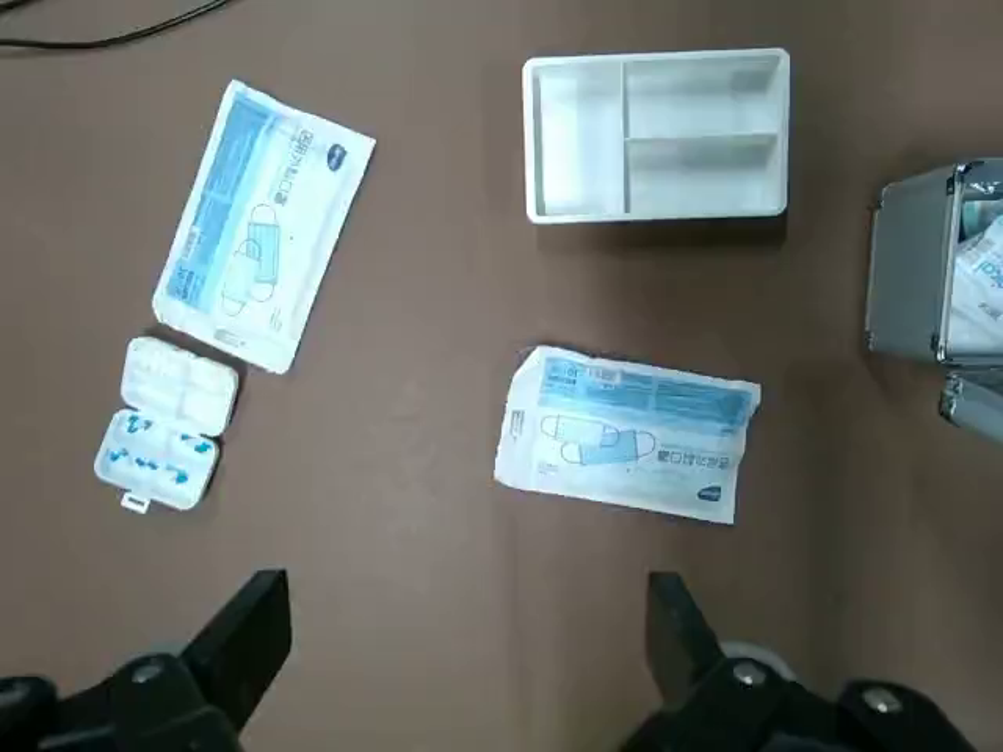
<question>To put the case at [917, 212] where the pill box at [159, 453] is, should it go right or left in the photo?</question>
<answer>left</answer>
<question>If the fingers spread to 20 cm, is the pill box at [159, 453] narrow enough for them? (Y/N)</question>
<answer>Y</answer>
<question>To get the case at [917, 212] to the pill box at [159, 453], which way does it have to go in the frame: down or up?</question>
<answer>down</answer>
